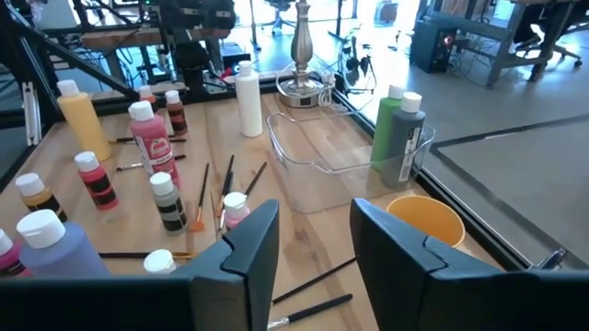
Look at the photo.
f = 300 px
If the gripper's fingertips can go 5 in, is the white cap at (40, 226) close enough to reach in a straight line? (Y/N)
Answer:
N.
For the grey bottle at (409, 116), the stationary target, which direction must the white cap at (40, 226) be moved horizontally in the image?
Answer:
right
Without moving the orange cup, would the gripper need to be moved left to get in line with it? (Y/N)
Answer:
N.
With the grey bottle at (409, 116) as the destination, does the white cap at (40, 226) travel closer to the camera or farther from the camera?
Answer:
farther
